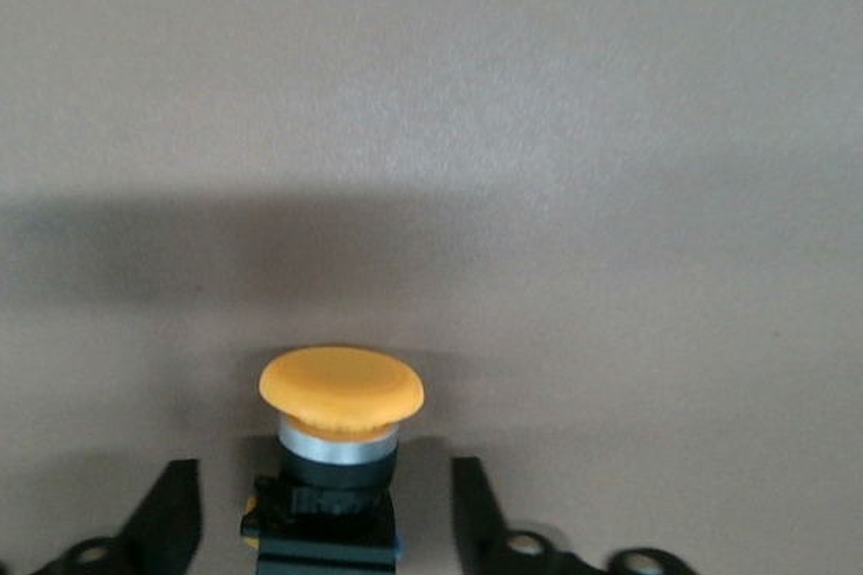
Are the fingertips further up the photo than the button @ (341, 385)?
no
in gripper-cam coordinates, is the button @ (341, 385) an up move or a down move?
up
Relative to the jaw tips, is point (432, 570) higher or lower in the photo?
lower
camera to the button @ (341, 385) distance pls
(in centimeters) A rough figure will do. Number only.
14
